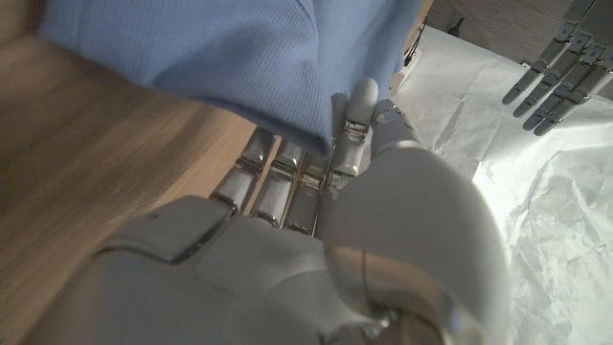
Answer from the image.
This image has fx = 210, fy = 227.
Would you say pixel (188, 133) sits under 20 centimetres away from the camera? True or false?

true

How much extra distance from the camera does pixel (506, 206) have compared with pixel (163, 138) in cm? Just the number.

45.1

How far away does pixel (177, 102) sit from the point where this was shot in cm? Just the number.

13.8

